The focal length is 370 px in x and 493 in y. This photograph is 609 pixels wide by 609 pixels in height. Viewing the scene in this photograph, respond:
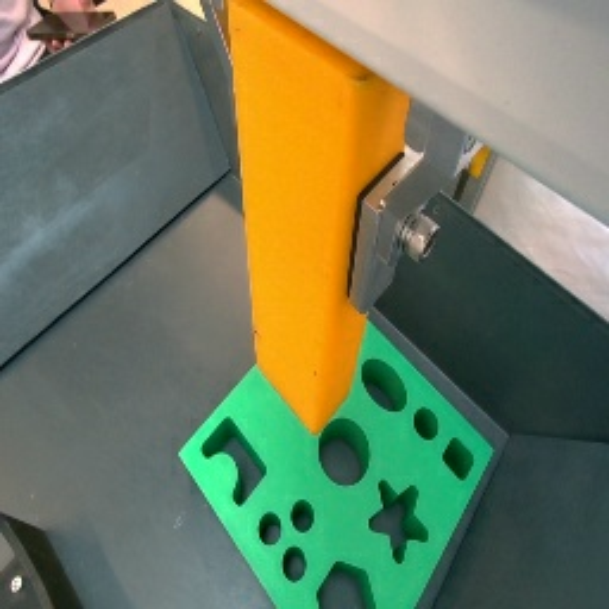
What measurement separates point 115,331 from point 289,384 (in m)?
0.364

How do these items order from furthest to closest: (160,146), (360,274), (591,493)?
(160,146)
(591,493)
(360,274)

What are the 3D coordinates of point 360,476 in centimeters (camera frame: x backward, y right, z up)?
(-39.6, 6.7, -13.9)

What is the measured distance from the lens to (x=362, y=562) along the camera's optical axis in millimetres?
332

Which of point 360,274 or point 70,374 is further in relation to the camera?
point 70,374

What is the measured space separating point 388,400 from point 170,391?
26.5cm

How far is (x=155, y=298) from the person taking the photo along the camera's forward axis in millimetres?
505

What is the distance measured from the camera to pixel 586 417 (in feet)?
1.218

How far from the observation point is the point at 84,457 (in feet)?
1.359

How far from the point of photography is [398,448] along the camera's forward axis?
37.6 cm

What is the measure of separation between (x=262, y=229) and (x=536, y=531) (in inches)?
14.13

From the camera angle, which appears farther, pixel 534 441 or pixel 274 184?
pixel 534 441

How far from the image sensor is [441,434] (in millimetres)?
382

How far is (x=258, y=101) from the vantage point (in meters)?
0.121

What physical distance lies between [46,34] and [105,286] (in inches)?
25.67

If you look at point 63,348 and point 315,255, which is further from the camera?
point 63,348

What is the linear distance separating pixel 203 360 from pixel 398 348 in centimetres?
25.0

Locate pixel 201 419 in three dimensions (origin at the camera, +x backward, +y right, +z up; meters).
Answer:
(-0.436, -0.114, -0.102)

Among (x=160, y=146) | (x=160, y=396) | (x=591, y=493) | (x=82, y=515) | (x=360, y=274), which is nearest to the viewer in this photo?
(x=360, y=274)

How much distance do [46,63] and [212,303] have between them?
0.310 meters

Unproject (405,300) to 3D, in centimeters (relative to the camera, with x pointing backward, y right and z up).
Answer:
(-47.1, 13.7, 0.3)

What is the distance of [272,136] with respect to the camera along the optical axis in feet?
0.405

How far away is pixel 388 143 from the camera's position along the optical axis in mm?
115
